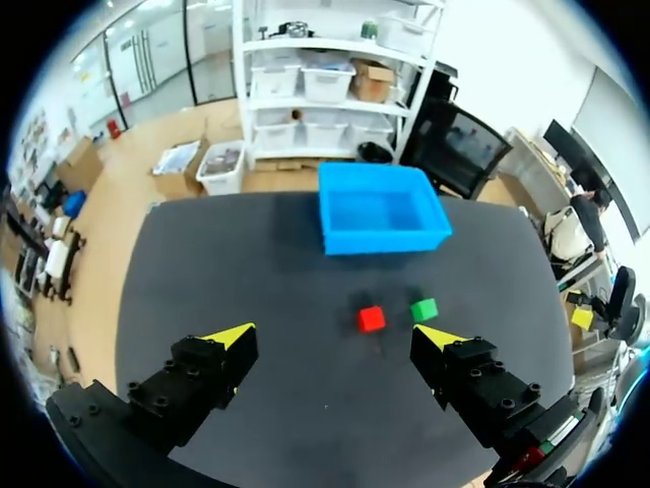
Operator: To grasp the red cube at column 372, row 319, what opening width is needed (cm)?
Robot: 3.8
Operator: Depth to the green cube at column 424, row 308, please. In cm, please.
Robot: 31.0
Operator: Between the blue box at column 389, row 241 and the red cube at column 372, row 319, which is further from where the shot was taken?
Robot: blue box
